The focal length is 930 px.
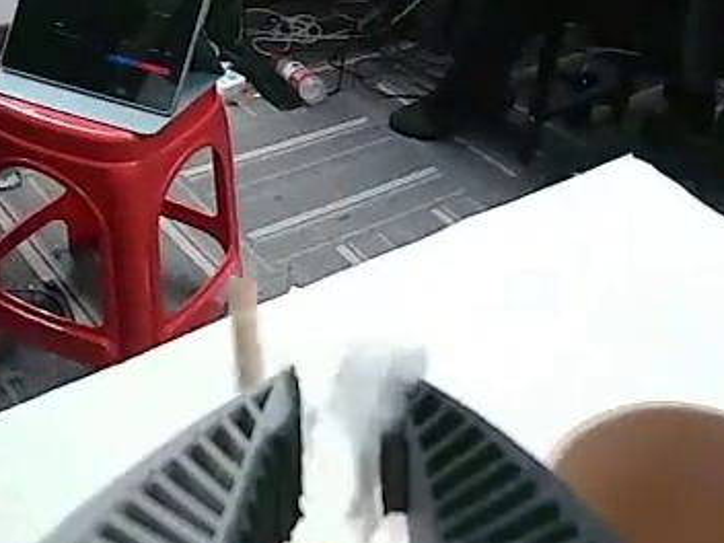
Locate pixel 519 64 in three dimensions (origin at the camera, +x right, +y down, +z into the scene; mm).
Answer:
(364, -478, 2124)

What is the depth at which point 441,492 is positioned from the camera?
10.3 cm

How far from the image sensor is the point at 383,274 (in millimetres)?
509

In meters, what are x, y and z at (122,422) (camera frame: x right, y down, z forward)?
(-0.105, 0.066, 0.412)

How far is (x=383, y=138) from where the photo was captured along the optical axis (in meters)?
2.008

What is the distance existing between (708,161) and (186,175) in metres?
1.058

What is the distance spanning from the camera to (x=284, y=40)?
88.51 inches

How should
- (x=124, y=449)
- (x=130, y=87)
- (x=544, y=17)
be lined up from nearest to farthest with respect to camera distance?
(x=124, y=449) < (x=130, y=87) < (x=544, y=17)

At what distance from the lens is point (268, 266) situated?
63.91 inches

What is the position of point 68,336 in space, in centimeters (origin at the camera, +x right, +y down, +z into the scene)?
(-41.1, 9.0, 130.8)

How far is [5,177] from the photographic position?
165.1cm

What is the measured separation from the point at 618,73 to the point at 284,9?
0.854 m

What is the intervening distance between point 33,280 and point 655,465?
4.616ft

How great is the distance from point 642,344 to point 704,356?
0.032 m

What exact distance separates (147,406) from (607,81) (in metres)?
1.911

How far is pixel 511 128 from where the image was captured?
2064 millimetres

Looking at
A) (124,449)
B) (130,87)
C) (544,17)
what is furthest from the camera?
(544,17)

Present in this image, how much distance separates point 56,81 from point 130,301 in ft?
0.989

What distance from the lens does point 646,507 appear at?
0.211 metres

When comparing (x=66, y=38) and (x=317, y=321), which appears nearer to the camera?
(x=317, y=321)

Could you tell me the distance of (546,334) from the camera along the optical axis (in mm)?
485

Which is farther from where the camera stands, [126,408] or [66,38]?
[66,38]
